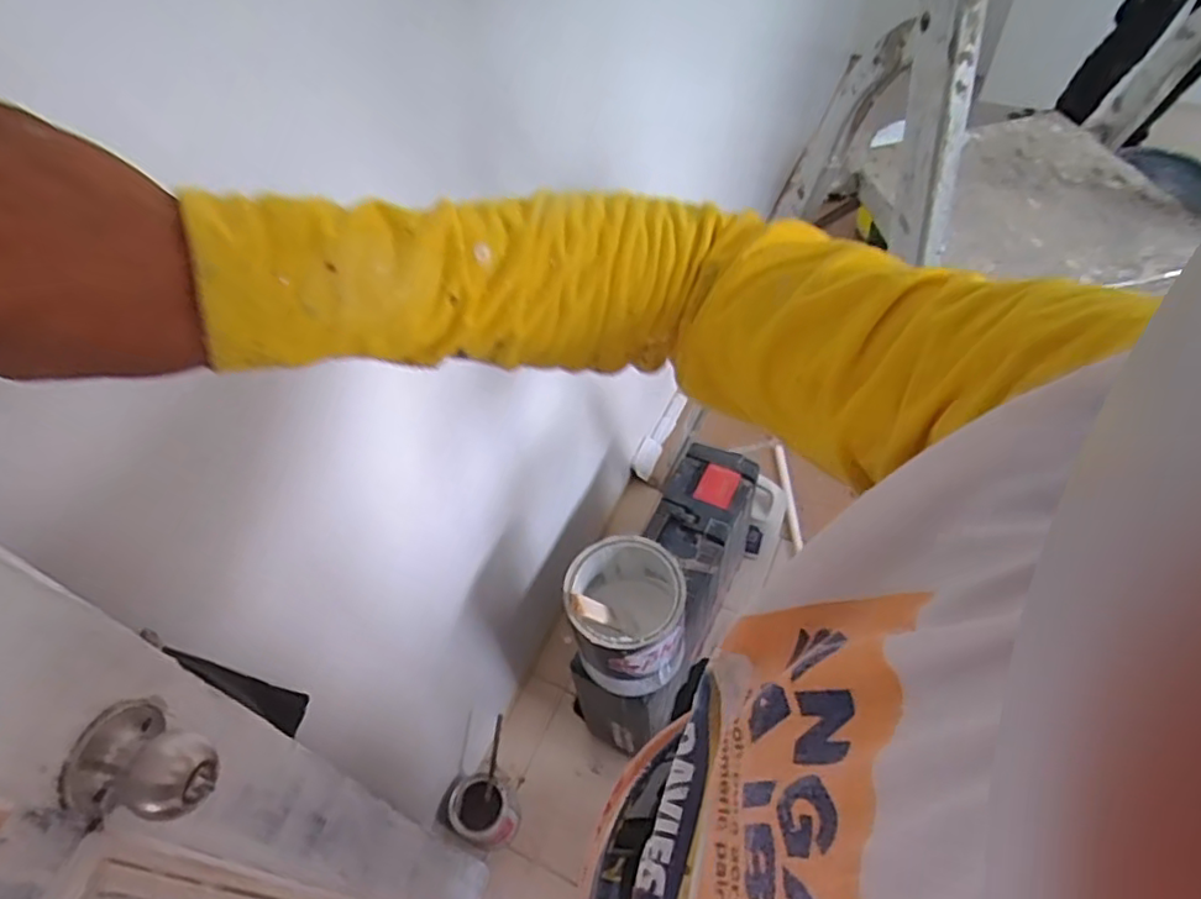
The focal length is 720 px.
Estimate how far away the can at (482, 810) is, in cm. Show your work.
Edges: (482, 772), (482, 848)
Physical span ≈ 14.2 cm
Span in pixels = 848 − 772 = 76 px
Distance from the camera = focal length × physical span / span in pixels = 720 × 14.2 / 76 = 134.5 cm
